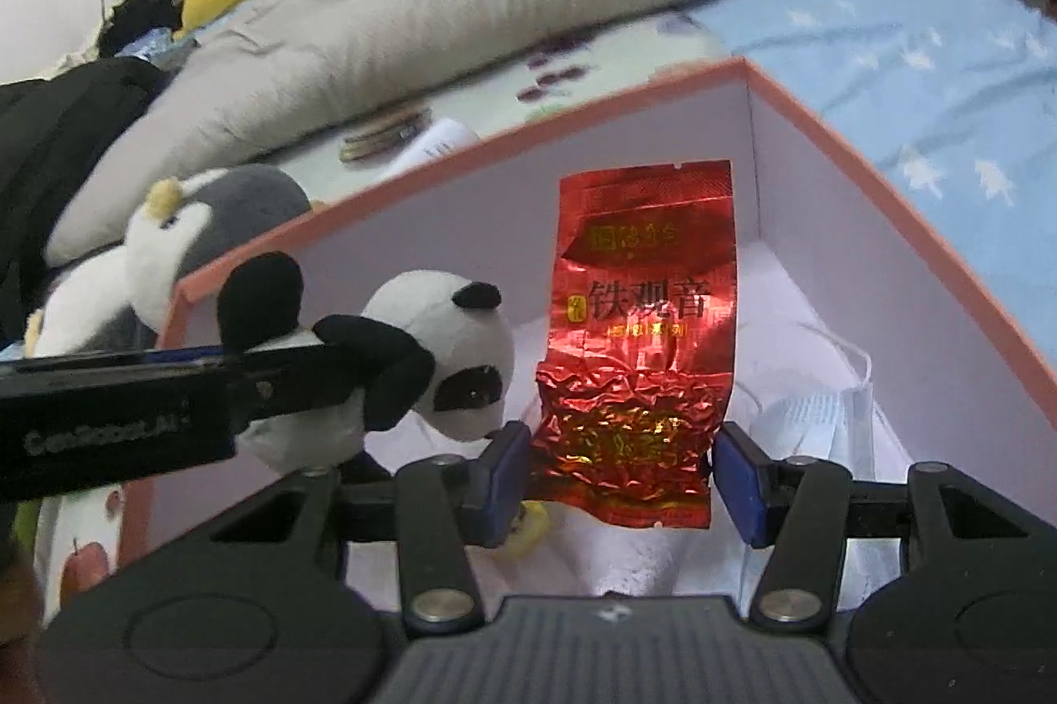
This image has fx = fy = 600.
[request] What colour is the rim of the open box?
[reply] The rim of the box is salmon pink.
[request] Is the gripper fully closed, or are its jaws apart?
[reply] The gripper's jaws are apart, with a packet between them.
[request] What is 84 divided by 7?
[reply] 84 divided by 7 is 12.
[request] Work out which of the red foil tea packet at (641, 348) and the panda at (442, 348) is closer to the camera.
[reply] The red foil tea packet.
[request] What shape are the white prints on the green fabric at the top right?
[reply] The fabric at the top right is light blue, not green, and its white prints look like stars or small trees.
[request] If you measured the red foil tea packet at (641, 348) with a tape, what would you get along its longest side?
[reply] ~3.7 in.
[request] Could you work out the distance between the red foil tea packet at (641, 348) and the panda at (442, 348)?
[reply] ~2.8 in.
